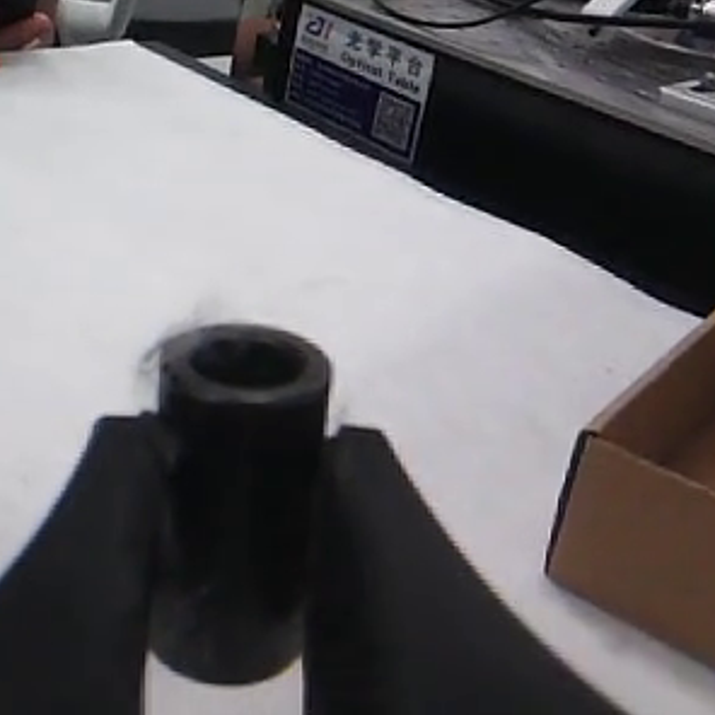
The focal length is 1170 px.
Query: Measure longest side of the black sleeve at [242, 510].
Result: At full length, the black sleeve at [242, 510] measures close to 1.4 inches.
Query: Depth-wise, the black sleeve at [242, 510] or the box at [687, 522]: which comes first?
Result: Of the box at [687, 522] and the black sleeve at [242, 510], the one nearer the lens is the black sleeve.
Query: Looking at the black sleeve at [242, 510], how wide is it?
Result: To fit around the black sleeve at [242, 510], the fingers should spread 0.6 inches.
